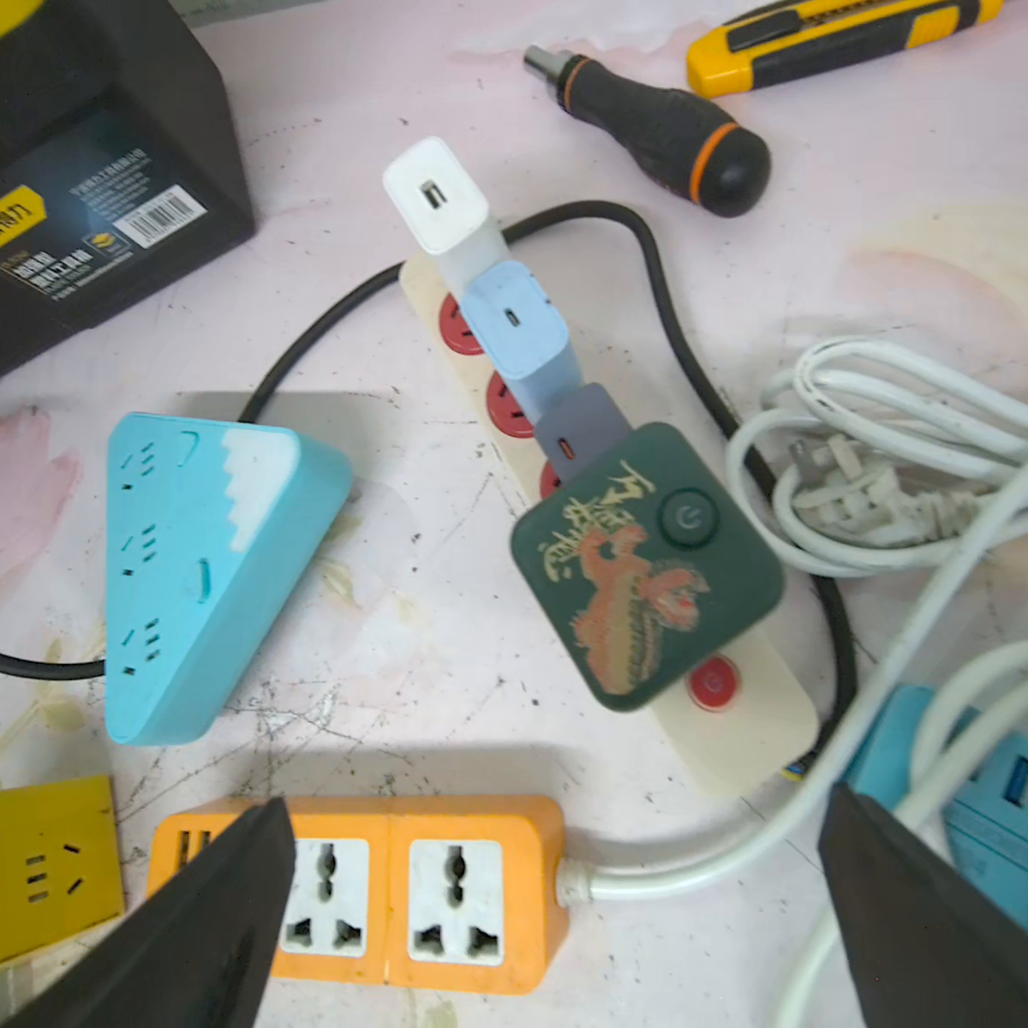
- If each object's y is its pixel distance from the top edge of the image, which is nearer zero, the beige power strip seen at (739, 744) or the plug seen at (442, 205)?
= the plug
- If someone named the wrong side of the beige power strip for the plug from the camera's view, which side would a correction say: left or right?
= left
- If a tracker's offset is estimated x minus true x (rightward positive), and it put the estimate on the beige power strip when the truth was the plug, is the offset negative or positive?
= positive
